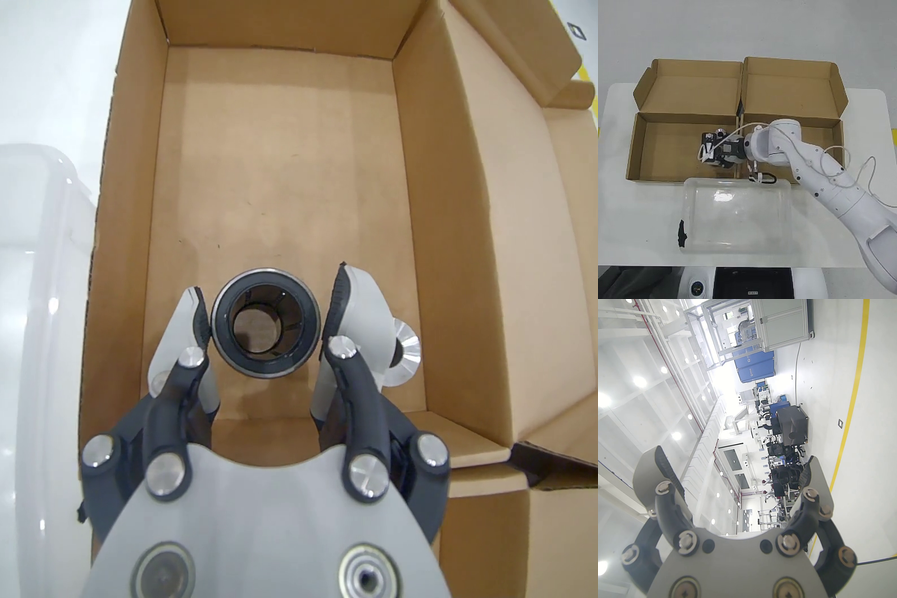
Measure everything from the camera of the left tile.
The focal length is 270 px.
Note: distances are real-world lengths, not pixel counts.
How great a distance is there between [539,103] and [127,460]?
45.3cm

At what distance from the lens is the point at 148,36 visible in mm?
168

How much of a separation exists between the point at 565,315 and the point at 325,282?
7.45 inches

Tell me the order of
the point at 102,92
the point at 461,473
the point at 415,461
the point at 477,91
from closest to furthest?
the point at 415,461 → the point at 461,473 → the point at 477,91 → the point at 102,92

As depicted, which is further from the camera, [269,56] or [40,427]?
[269,56]

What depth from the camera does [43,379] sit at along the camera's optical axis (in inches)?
3.47

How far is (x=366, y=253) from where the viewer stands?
0.694ft

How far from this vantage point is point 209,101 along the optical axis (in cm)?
20.7

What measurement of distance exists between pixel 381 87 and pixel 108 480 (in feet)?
1.027

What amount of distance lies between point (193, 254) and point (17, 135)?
0.604 feet

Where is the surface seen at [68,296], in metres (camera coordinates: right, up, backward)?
(-0.092, 0.001, -0.100)

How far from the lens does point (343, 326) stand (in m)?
0.101

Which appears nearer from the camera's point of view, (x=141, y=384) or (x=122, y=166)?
(x=122, y=166)

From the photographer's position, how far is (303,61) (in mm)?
222

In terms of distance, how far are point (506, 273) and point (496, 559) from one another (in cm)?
16.8

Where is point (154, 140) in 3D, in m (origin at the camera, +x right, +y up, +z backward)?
(-0.110, 0.120, -0.190)

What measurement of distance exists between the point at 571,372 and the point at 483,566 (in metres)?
0.147

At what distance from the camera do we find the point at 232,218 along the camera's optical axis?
19.9 centimetres

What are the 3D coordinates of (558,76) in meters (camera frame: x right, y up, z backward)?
(0.265, 0.224, -0.245)

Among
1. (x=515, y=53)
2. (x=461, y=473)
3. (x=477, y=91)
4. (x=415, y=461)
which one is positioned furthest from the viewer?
(x=515, y=53)

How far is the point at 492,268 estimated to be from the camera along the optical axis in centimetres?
15.4

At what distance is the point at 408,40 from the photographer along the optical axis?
211 millimetres

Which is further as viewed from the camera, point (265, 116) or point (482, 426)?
point (265, 116)
